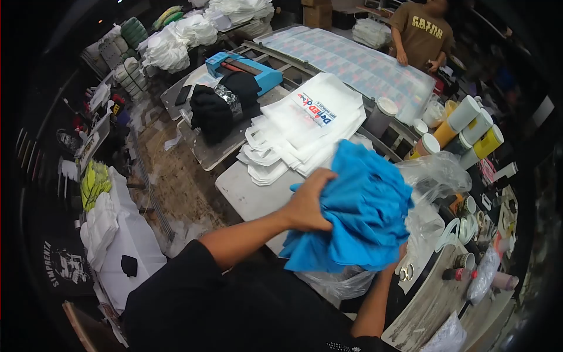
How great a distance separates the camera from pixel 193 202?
4.955 feet

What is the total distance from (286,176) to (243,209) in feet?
0.652

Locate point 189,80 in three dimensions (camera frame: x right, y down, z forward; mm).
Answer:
(-715, -650, 982)

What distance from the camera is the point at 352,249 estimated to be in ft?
0.865

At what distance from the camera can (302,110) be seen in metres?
0.784

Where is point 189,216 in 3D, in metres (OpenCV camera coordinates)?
(-0.960, 0.395, 1.448)

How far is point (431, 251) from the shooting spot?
0.534 m

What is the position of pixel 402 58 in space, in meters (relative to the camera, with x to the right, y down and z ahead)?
(0.779, -0.818, 0.906)

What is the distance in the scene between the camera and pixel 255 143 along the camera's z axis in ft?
2.299

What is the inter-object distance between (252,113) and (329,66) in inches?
24.22

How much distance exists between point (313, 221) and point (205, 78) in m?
1.123

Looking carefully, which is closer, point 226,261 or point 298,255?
point 226,261

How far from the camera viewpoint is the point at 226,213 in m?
1.479

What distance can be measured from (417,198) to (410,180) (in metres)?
0.075

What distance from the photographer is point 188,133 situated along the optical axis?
782 mm

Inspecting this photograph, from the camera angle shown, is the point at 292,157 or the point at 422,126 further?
the point at 422,126

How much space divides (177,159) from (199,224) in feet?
2.699

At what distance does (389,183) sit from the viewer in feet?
0.909

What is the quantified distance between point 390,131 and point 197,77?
1621mm

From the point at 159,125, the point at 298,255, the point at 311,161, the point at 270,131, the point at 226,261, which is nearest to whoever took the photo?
the point at 226,261

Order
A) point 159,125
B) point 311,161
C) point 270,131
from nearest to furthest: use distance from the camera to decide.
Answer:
point 311,161 < point 270,131 < point 159,125

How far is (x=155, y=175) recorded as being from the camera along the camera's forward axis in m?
1.626

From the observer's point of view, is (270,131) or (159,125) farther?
(159,125)
